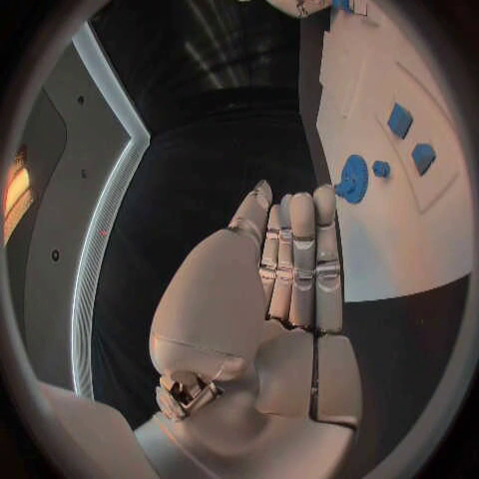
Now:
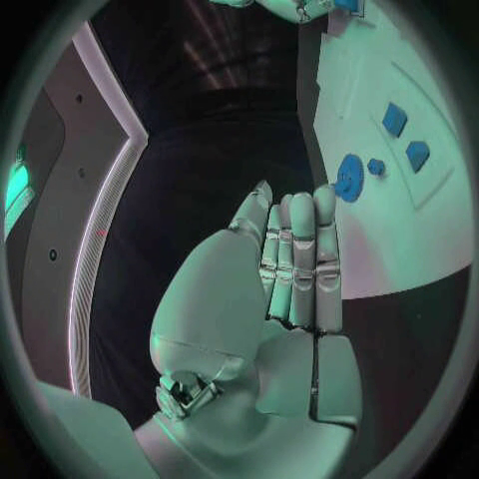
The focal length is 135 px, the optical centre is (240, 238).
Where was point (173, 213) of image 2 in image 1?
[174, 213]
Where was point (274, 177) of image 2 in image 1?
[275, 176]
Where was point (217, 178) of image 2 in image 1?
[218, 178]
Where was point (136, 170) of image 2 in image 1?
[137, 170]
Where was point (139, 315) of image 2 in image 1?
[140, 316]
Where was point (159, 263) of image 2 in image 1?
[160, 264]
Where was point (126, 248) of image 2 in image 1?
[127, 249]
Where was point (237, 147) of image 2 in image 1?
[238, 146]
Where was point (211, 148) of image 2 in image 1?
[212, 148]
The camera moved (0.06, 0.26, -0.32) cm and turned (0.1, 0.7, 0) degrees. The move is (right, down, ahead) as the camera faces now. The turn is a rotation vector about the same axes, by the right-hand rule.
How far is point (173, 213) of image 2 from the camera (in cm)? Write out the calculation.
Same point in image 1: (174, 213)
Lens distortion: too large to triangulate
Estimated depth ~ 79.1 cm
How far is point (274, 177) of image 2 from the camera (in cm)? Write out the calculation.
Same point in image 1: (275, 176)
Lens distortion: too large to triangulate
Estimated depth ~ 72.6 cm
